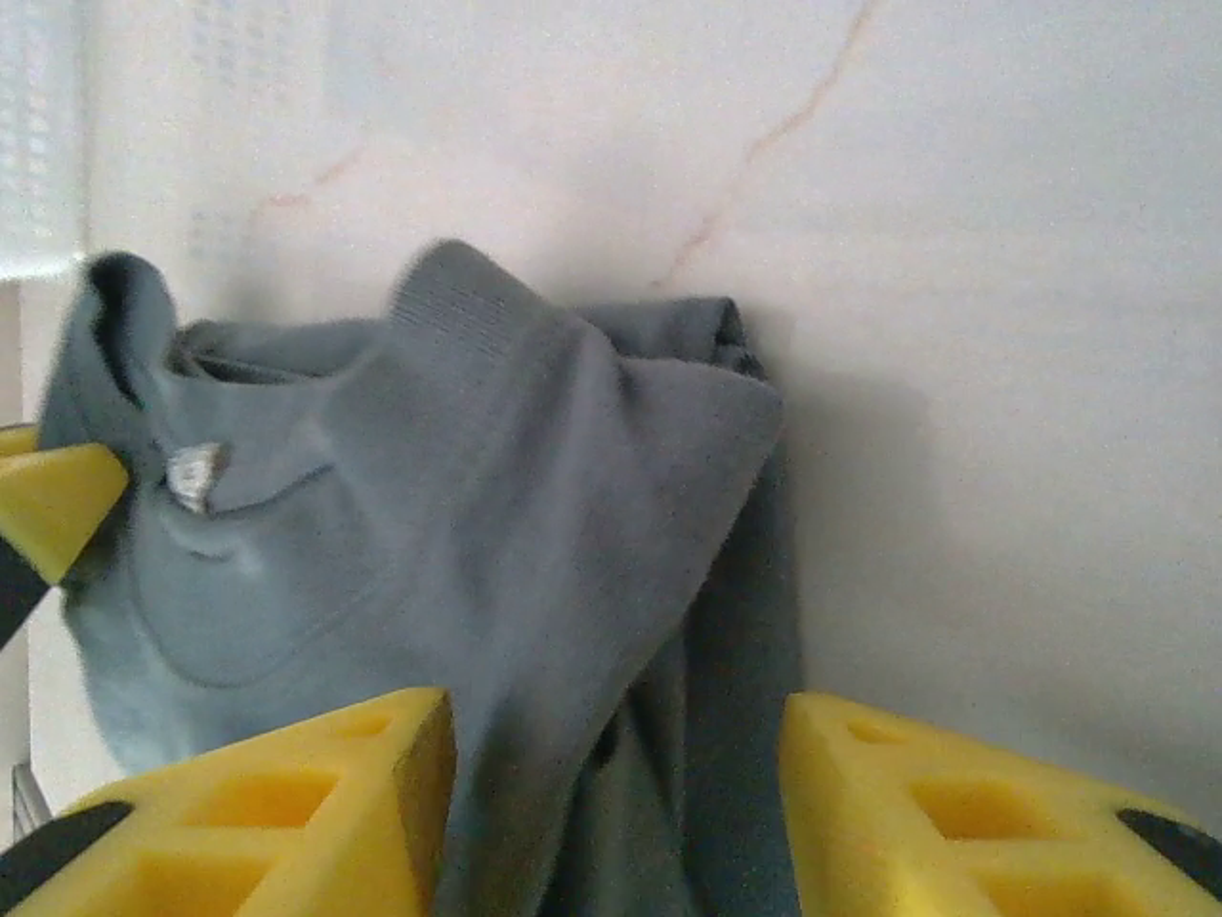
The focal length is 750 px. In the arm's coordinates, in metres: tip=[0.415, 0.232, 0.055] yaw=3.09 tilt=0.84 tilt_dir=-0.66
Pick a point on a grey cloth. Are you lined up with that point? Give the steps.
Grey cloth: at (583, 511)
Spot straight below the gripper: (751, 671)
Error right in the image: about -0.010 m
Error up in the image: about 0.026 m
Image right, in the arm's axes = (cos(yaw), sin(yaw)) = (cos(3.09), sin(3.09)) = (-0.999, 0.052)
Image up, in the arm's axes = (-sin(yaw), cos(yaw)) = (-0.052, -0.999)
Move = error right * image right + error up * image up = -0.010 * (-0.999, 0.052) + 0.026 * (-0.052, -0.999) = (0.009, -0.026) m
Target = tip + move = (0.415, 0.232) + (0.009, -0.026) = (0.424, 0.206) m
Length of the move = sqrt(0.009^2 + (-0.026)^2) = 0.028 m
Lined up (within 0.02 m)? 0.028 >= 0.02, so no
